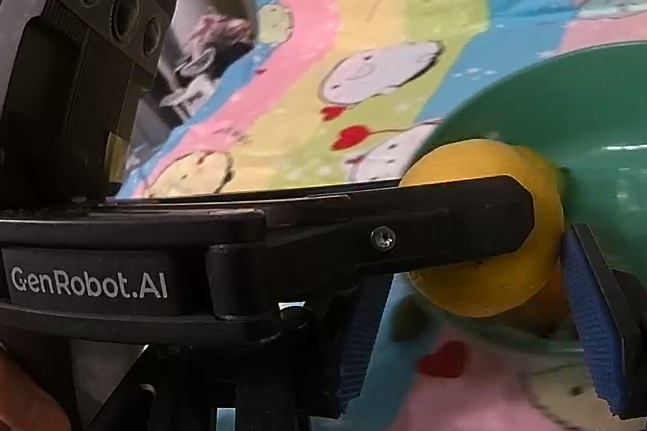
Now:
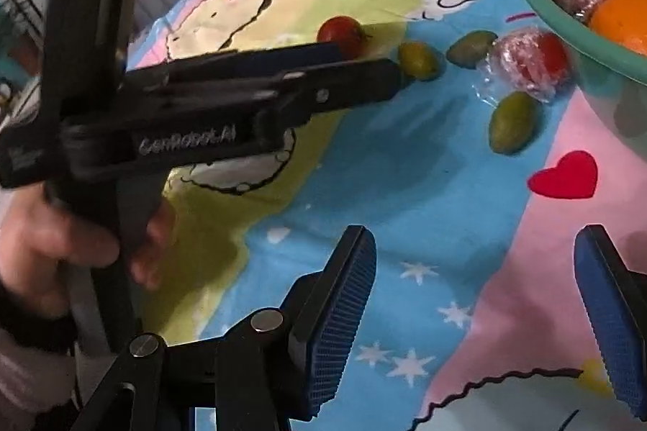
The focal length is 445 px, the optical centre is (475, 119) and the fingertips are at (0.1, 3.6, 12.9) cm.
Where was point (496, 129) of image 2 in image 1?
[392, 325]
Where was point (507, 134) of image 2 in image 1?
[402, 328]
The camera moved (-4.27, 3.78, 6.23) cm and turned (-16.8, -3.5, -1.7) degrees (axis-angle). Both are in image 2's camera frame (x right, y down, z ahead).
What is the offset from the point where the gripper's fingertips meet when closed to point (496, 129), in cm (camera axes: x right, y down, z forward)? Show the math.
In image 1: (392, 325)
Lens distortion: too large to triangulate
Depth by eye ~ 18.8 cm
Right of the camera = (x - centre x) * depth / focal length = (496 - 475) * 18.8 / 445 = 0.9 cm
Down from the camera = (y - centre y) * depth / focal length = (129 - 119) * 18.8 / 445 = 0.4 cm
Offset = (right, down, depth) - fingertips = (0.9, 0.4, 18.8) - (0.1, 3.6, 12.9) = (0.8, -3.2, 5.9) cm
Would closing now pinch that exact spot? no
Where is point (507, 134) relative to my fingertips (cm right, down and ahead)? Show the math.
In image 1: (402, 328)
Lens distortion: too large to triangulate
Depth by eye ~ 18.7 cm
Right of the camera = (x - centre x) * depth / focal length = (507 - 475) * 18.7 / 445 = 1.3 cm
Down from the camera = (y - centre y) * depth / focal length = (134 - 119) * 18.7 / 445 = 0.6 cm
Offset = (right, down, depth) - fingertips = (1.3, 0.6, 18.7) - (0.1, 3.6, 12.9) = (1.2, -3.0, 5.8) cm
Would closing now pinch that exact spot? no
